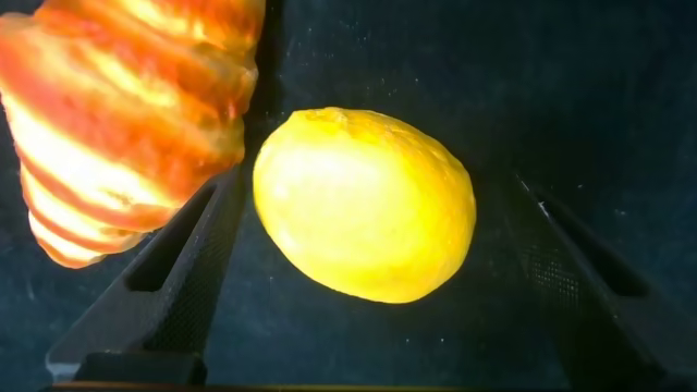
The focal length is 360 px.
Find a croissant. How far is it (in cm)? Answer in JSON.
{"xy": [120, 120], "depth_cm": 10.3}
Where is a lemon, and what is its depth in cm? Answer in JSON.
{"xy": [365, 205], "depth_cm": 10.3}
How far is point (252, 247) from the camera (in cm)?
17.4
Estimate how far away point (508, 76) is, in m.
0.134
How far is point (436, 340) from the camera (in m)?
0.194
